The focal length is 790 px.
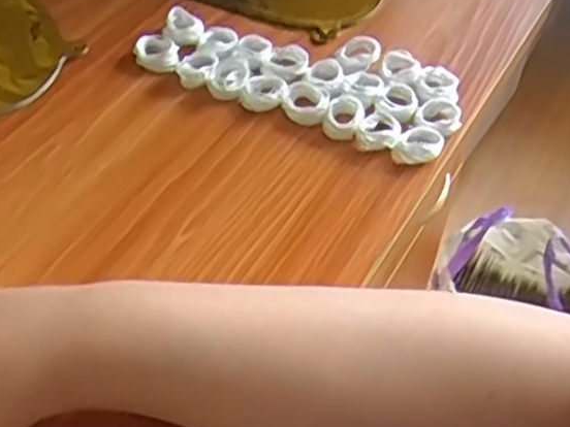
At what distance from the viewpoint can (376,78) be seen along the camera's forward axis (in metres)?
0.523

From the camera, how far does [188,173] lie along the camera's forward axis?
0.472 meters

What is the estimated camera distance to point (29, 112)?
492 mm

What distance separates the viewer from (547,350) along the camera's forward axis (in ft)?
1.129

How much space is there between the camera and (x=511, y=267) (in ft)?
4.014

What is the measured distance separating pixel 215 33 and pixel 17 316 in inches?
11.38

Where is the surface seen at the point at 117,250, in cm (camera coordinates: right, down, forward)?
(-9.2, 2.0, 43.1)

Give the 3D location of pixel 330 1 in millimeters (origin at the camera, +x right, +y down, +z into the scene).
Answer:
(39, -179, 661)

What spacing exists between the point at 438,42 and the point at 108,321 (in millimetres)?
364

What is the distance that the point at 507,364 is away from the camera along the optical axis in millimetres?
344

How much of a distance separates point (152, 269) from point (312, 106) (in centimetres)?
15.5

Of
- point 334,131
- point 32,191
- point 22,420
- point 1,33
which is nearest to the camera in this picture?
point 22,420

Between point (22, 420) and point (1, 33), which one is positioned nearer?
point (22, 420)

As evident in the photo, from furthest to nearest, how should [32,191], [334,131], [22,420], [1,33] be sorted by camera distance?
[1,33] > [334,131] > [32,191] > [22,420]

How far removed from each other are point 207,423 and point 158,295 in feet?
0.185

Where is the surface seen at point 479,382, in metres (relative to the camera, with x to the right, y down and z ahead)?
(0.084, 0.073, 0.343)

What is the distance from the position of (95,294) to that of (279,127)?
0.204m

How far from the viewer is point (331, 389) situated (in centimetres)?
32.9

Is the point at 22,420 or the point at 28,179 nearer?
the point at 22,420

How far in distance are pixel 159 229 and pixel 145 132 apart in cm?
8.1

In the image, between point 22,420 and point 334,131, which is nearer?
point 22,420

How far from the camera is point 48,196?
17.63 inches

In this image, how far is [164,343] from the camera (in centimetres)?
32.3
